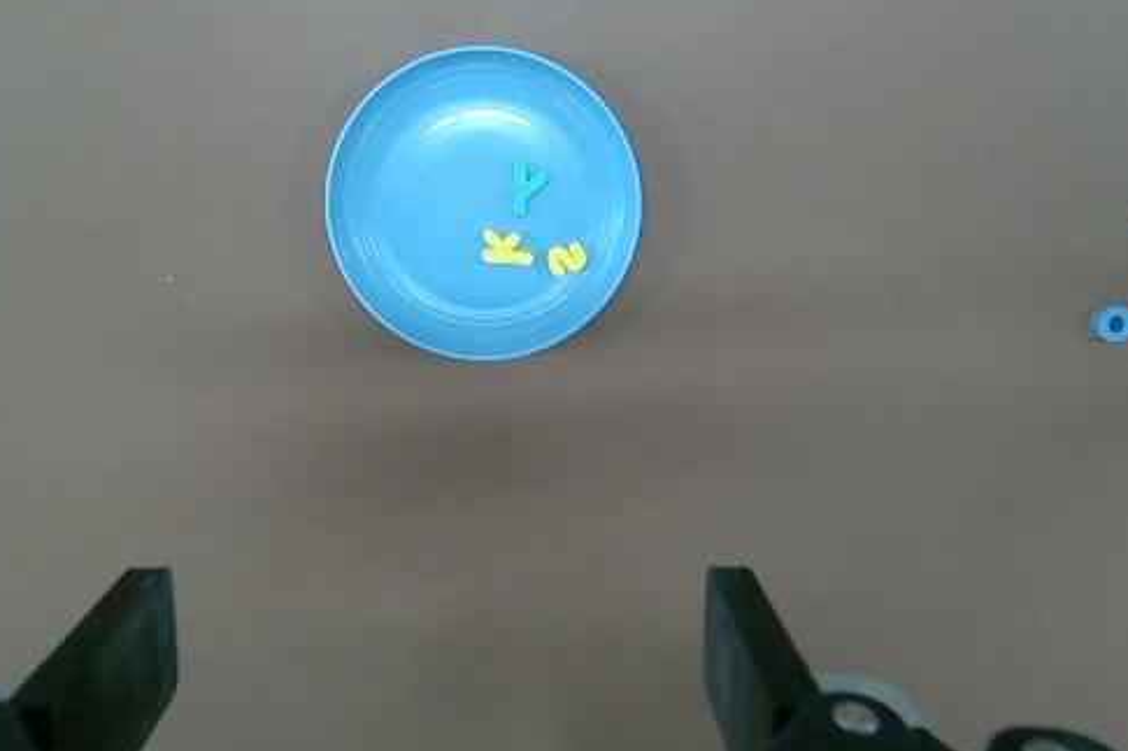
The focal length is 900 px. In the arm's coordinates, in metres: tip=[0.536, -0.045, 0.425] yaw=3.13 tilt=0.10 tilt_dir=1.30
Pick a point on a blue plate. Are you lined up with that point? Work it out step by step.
Blue plate: at (484, 196)
Going straight down, the gripper lands at: (500, 225)
Gap right in the image ≈ -0.009 m
Gap up in the image ≈ 0.020 m
Image right, in the arm's axes = (cos(yaw), sin(yaw)) = (cos(3.13), sin(3.13)) = (-1.000, 0.012)
Image up, in the arm's axes = (-sin(yaw), cos(yaw)) = (-0.012, -1.000)
Move = gap right × image right + gap up × image up = -0.009 × (-1.000, 0.012) + 0.020 × (-0.012, -1.000) = (0.009, -0.020) m
Goal = tip + move = (0.536, -0.045) + (0.009, -0.020) = (0.545, -0.065) m
Distance to move = √(0.009² + (-0.020)²) = 0.022 m
Lined up (within 0.02 m)? 0.022 ≥ 0.02, so no
